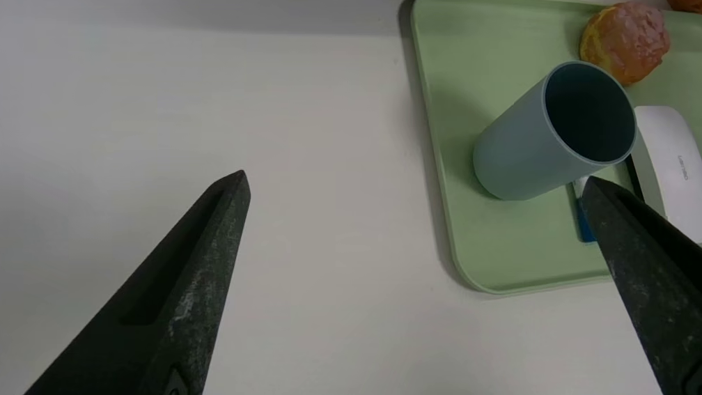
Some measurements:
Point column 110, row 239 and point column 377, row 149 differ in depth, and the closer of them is point column 110, row 239.
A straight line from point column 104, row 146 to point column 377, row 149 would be 18.8 centimeters long.
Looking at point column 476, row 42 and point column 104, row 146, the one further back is point column 476, row 42.
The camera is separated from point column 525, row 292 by 33.6 centimeters.
